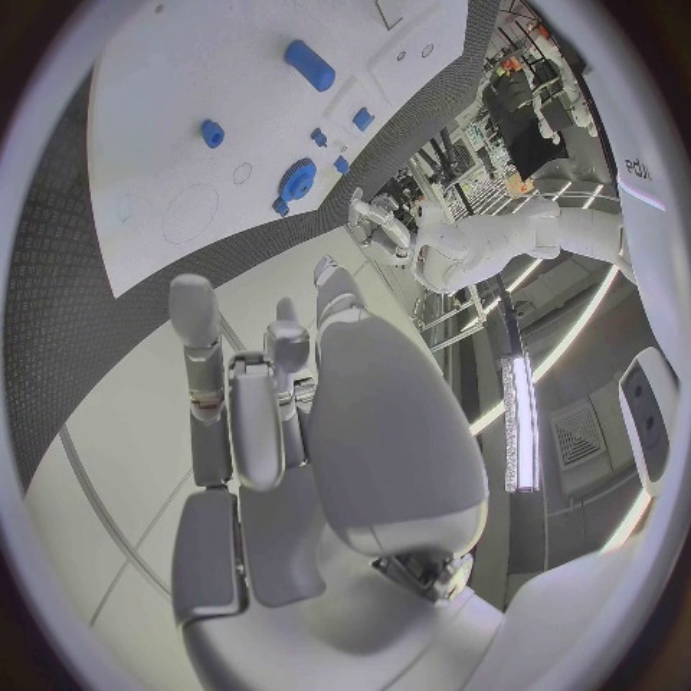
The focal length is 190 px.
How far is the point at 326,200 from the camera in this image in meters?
0.425

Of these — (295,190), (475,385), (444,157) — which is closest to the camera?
(295,190)

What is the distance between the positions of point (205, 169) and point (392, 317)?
1.305 meters

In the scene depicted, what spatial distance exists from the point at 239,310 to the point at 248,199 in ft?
3.015

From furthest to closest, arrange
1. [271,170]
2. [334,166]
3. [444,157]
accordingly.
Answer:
[444,157] → [334,166] → [271,170]

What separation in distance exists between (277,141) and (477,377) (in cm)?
288.3

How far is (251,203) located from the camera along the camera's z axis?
0.223 m

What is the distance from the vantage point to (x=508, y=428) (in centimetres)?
47.6

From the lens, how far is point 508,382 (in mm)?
524

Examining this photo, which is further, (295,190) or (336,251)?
(336,251)

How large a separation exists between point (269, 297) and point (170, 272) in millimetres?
974

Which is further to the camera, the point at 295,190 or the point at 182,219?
the point at 295,190

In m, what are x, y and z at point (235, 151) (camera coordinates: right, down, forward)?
(-0.098, -0.147, 0.134)

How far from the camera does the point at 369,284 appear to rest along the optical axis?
1.337 meters

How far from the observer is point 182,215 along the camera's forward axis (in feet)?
0.458

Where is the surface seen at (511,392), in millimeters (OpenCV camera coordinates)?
(595, 128, 506)

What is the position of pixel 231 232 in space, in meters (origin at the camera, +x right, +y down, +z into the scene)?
(-0.156, -0.132, 0.239)

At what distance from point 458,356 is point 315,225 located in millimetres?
2891

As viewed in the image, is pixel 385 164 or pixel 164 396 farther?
pixel 164 396

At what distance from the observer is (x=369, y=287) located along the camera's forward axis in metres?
1.334

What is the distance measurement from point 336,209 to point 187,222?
18.37 inches

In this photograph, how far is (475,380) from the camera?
223.4 centimetres

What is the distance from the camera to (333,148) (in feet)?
0.805
